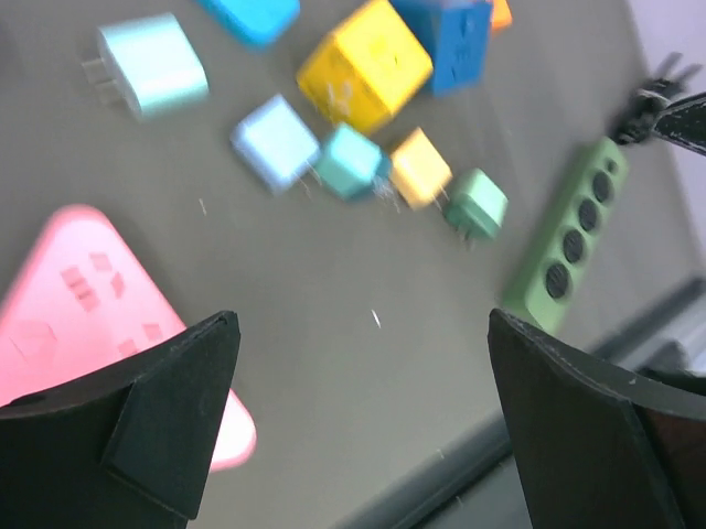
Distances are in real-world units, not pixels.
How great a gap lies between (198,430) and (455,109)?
36.0cm

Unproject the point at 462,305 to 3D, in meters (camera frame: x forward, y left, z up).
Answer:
(0.366, -0.088, -0.034)

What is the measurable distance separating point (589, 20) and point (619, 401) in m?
0.63

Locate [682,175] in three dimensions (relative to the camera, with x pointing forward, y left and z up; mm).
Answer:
(644, -489, 135)

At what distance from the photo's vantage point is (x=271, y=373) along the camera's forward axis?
274 millimetres

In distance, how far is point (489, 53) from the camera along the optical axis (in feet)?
1.41

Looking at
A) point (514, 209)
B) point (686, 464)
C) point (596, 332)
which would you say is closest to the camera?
point (686, 464)

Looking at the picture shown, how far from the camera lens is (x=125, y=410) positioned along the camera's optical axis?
8.1 centimetres

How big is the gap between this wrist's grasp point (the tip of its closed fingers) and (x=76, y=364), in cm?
13.6

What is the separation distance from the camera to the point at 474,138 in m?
0.40

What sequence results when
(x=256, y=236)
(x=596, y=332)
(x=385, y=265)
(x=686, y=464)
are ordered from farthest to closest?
1. (x=596, y=332)
2. (x=385, y=265)
3. (x=256, y=236)
4. (x=686, y=464)

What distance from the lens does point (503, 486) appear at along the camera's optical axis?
359 mm

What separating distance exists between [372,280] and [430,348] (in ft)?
0.25

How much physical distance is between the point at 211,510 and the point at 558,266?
0.34 meters

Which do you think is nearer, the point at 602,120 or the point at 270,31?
the point at 270,31

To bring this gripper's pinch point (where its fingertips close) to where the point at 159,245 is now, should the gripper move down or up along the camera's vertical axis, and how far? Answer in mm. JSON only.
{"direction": "up", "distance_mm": 31}

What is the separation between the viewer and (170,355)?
10.2cm

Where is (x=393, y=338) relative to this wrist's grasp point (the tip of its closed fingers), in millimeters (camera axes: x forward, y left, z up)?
(176, -25, -36)

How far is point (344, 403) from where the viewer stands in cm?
29.7

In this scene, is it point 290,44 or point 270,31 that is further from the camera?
point 290,44

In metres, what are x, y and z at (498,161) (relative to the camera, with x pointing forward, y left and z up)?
(0.415, -0.135, 0.100)

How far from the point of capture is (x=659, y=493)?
62mm

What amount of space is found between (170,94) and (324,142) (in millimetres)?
96

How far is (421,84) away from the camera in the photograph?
0.32 meters

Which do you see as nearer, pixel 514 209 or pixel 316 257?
pixel 316 257

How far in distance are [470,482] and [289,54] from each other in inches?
14.15

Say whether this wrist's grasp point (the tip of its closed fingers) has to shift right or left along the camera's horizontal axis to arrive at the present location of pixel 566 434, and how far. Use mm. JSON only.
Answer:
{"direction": "right", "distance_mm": 43}
